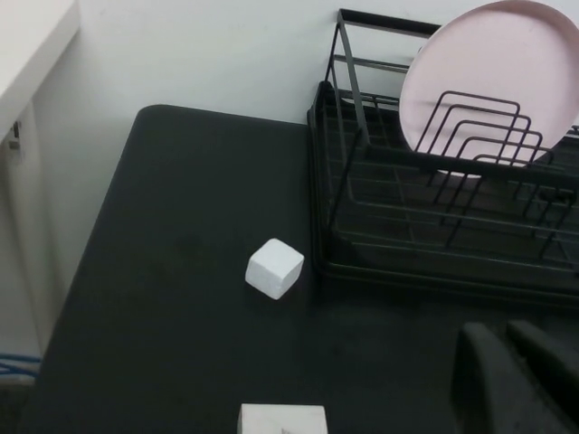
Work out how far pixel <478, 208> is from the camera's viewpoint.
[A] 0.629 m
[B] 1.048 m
[A] 0.629 m
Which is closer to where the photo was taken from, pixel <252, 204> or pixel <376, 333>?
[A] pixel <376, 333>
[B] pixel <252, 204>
[A] pixel <376, 333>
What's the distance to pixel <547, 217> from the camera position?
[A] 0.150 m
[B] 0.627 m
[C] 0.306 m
[B] 0.627 m
